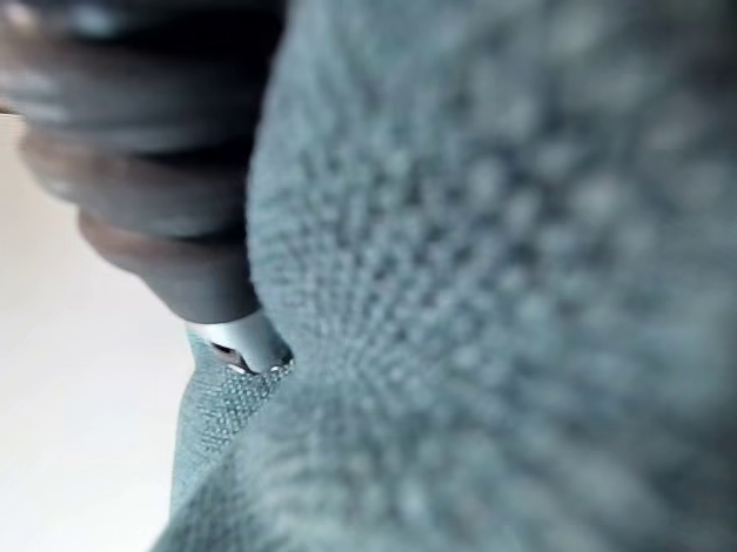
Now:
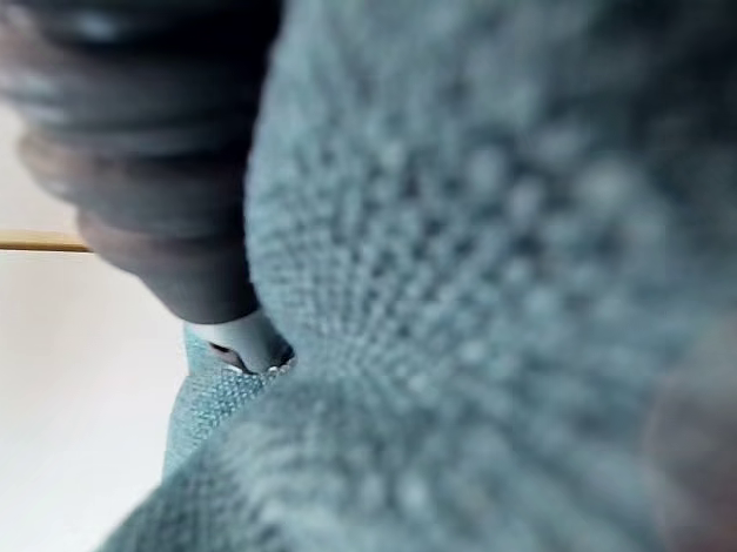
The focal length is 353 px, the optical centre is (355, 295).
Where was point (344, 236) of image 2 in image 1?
moved
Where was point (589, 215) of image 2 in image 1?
on the gripper
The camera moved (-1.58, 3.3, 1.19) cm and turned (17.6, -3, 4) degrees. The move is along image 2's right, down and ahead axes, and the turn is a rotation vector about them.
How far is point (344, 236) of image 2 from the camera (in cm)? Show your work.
In image 1: it moved, so can't triangulate
Depth ~ 4.6 cm
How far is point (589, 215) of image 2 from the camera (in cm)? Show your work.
In image 1: it moves with the camera, so can't triangulate
Depth ~ 3.2 cm
